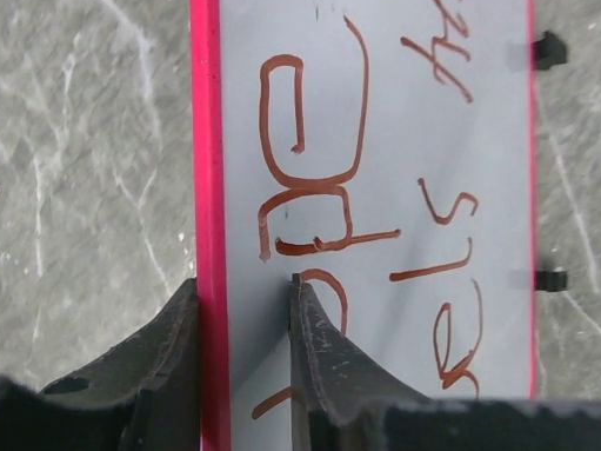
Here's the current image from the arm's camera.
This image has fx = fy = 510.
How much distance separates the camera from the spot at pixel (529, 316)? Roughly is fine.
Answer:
The camera is 34 cm from the spot at pixel (529, 316).
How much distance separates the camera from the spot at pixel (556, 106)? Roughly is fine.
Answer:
The camera is 36 cm from the spot at pixel (556, 106).
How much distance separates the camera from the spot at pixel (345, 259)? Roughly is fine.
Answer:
The camera is 18 cm from the spot at pixel (345, 259).
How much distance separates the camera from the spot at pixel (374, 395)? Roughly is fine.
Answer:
The camera is 7 cm from the spot at pixel (374, 395).
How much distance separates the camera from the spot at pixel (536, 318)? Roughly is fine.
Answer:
The camera is 36 cm from the spot at pixel (536, 318).
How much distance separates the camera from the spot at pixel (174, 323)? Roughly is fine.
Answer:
The camera is 10 cm from the spot at pixel (174, 323).
